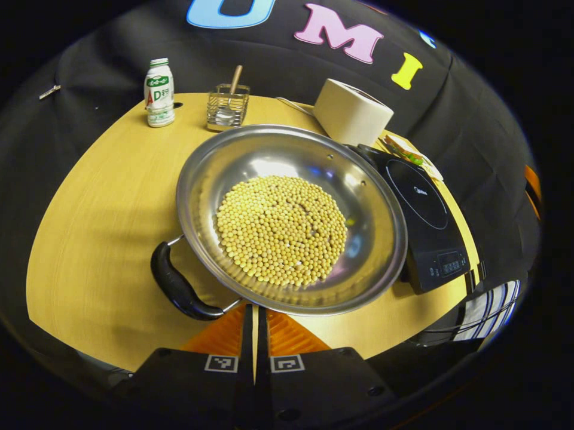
For the white toaster near (x=351, y=110) versus the pot near (x=291, y=218), closer to the camera is the pot.
For the small bottle near (x=159, y=92) versus the wooden table near (x=100, y=209), closer to the camera is the wooden table.
For the point at (x=174, y=122) versus the point at (x=229, y=256), closer to the camera is the point at (x=229, y=256).
For the point at (x=198, y=154) versus the point at (x=218, y=329), closer to the camera is the point at (x=218, y=329).
For the point at (x=386, y=111) versus the point at (x=327, y=181), closer to the camera is the point at (x=327, y=181).
In the real scene, the pot near (x=291, y=218) and the wooden table near (x=100, y=209) are separated by 27.7 centimetres, point to point.
